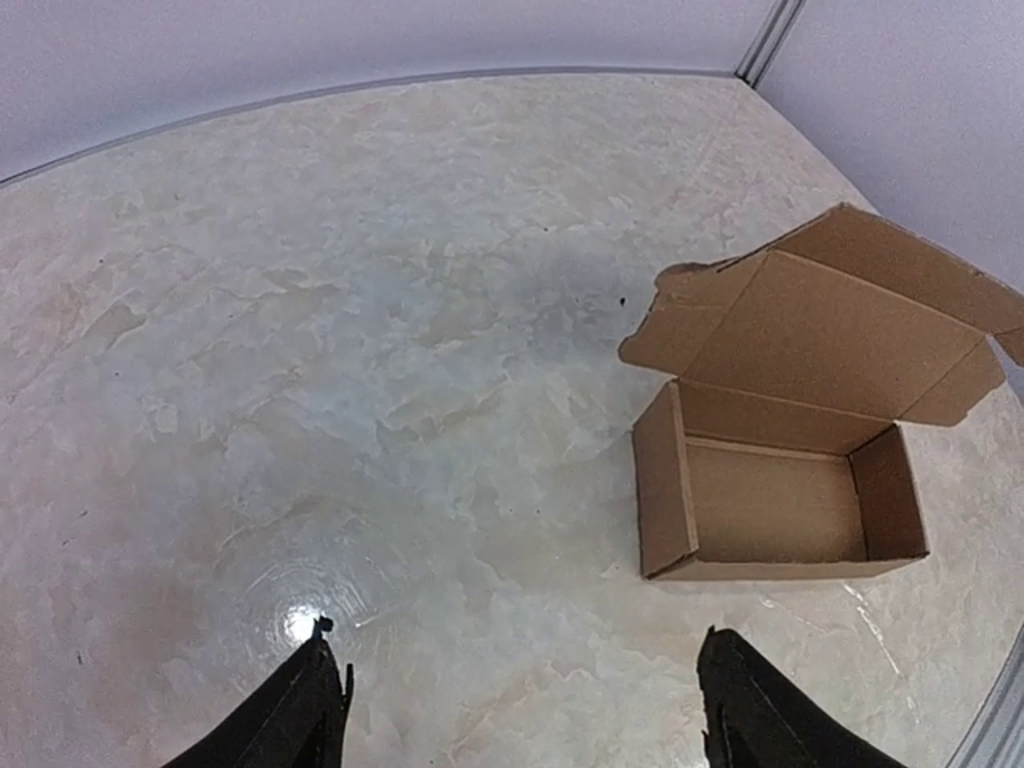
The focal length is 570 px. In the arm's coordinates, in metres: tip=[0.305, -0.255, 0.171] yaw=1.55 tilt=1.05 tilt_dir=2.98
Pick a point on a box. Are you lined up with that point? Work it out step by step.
Box: at (776, 504)
Where the gripper would land if lowered vertically: (432, 691)
Gap right in the image ~ 0.205 m
Gap up in the image ~ 0.100 m
Image right, in the arm's axes = (cos(yaw), sin(yaw)) = (cos(1.55), sin(1.55)) = (0.021, 1.000)
Image up, in the arm's axes = (-sin(yaw), cos(yaw)) = (-1.000, 0.021)
Move = gap right * image right + gap up * image up = 0.205 * (0.021, 1.000) + 0.100 * (-1.000, 0.021) = (-0.096, 0.207) m
Target = tip + move = (0.305, -0.255) + (-0.096, 0.207) = (0.209, -0.048) m
Distance to move = sqrt((-0.096)**2 + 0.207**2) = 0.228 m
Lined up (within 0.02 m)? 0.228 >= 0.02, so no
